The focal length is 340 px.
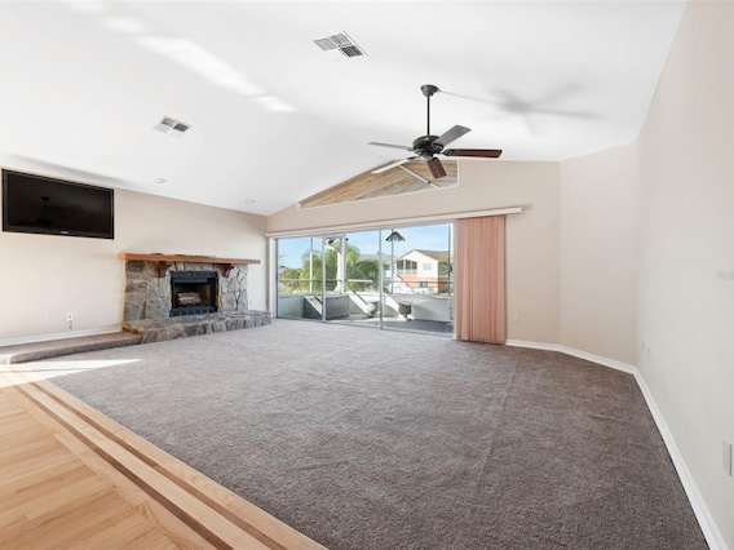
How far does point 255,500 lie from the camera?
1.66 m

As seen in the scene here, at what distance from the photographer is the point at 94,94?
3628 mm

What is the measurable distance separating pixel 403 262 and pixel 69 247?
580 cm

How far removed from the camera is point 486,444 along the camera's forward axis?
2290 millimetres

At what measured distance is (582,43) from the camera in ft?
7.94

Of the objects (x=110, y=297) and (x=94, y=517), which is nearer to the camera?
(x=94, y=517)

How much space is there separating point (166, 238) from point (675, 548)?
7.59 m

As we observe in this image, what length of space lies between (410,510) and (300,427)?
3.56 feet

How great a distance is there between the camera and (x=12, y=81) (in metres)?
3.22

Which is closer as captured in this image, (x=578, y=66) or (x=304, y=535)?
(x=304, y=535)

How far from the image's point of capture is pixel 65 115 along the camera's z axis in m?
3.83

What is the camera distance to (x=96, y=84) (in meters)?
3.49

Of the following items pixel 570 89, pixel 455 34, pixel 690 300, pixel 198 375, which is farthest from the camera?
pixel 198 375

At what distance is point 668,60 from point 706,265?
1.74 m

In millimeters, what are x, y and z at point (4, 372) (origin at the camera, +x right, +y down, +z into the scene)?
(-4122, 1109, 3641)

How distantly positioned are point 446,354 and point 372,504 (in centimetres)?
338

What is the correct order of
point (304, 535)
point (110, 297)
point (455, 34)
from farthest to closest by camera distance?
point (110, 297)
point (455, 34)
point (304, 535)

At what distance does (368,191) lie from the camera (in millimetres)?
7199

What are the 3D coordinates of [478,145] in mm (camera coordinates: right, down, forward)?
(1567, -1838, 4890)

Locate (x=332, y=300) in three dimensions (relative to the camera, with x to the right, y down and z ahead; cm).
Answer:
(-86, 62, 823)

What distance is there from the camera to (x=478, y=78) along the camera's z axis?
10.1 ft

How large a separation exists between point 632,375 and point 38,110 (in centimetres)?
740

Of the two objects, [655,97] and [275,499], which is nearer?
[275,499]
